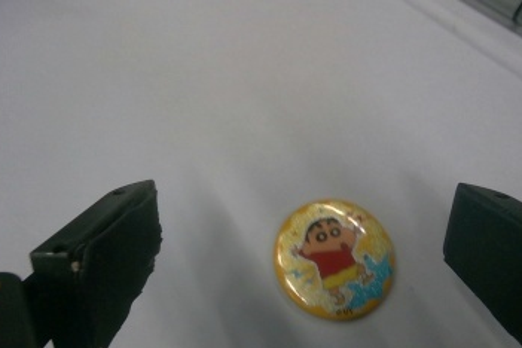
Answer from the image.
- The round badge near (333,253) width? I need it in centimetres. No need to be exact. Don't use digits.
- four centimetres
